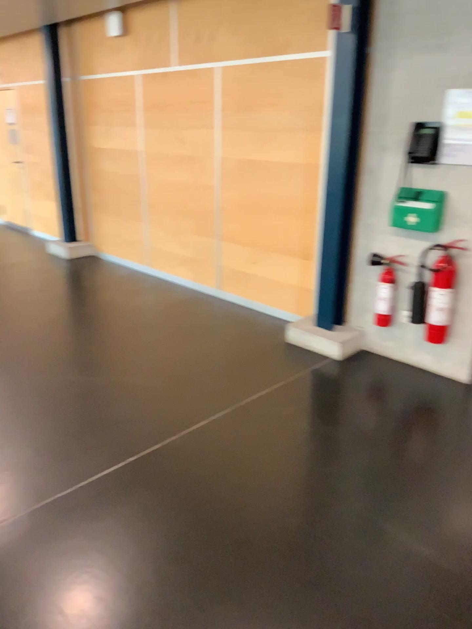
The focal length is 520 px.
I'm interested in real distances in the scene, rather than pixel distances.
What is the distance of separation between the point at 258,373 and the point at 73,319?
1809 millimetres

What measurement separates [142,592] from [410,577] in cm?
100

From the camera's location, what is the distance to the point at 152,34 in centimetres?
475

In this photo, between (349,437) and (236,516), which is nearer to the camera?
(236,516)

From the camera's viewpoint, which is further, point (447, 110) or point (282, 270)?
point (282, 270)

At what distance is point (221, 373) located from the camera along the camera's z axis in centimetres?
353

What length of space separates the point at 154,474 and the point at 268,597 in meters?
0.85

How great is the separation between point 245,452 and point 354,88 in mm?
2427

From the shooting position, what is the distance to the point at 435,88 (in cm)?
315

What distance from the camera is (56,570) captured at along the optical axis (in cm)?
196

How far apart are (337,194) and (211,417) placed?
1.76m

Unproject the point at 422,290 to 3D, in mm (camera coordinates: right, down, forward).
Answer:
(1267, -119, 3506)

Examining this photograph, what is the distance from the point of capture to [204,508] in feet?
7.49

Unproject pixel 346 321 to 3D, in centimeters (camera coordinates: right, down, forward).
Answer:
(84, 11, 391)

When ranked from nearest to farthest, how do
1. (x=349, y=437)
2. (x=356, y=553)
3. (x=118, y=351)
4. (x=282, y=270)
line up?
1. (x=356, y=553)
2. (x=349, y=437)
3. (x=118, y=351)
4. (x=282, y=270)

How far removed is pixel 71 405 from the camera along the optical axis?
310cm

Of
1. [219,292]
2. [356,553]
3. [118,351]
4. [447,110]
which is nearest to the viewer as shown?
[356,553]

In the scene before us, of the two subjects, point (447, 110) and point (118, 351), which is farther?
point (118, 351)

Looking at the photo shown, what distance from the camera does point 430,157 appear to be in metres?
3.24

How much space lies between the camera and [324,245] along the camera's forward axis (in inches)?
146

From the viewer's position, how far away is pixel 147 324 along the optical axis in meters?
4.36

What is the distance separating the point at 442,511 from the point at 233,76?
3535mm

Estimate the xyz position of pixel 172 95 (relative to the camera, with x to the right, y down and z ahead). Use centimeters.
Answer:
(-57, -193, 473)
